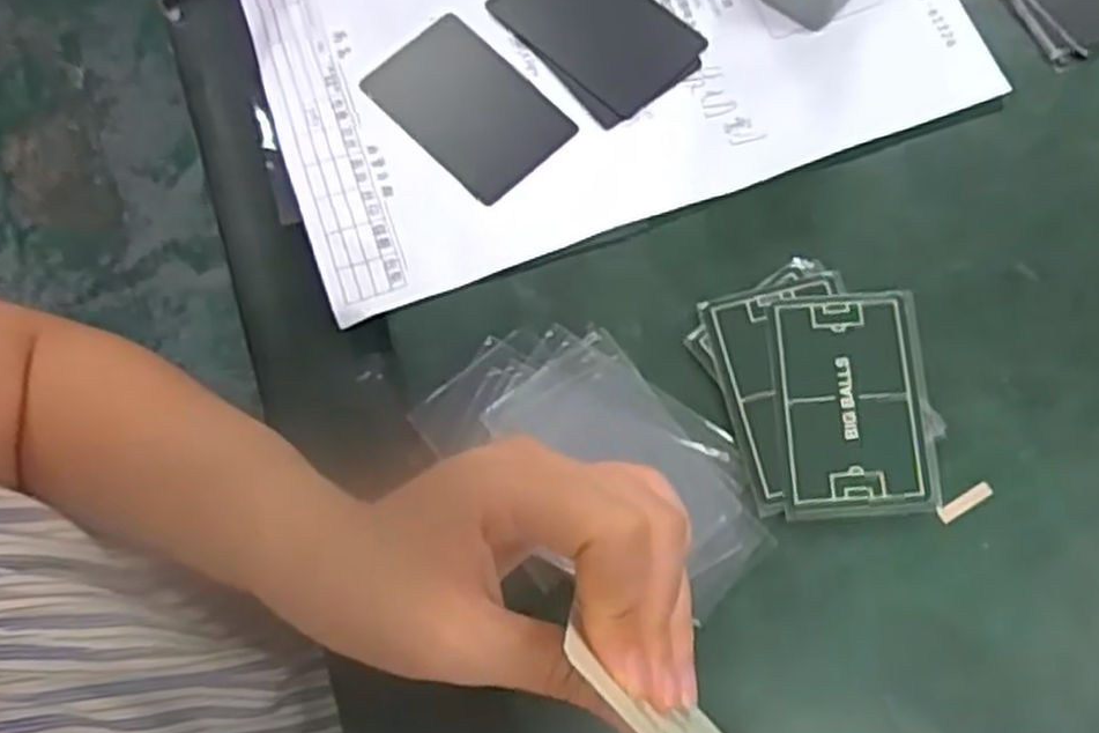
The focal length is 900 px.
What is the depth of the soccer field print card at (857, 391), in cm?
34.6
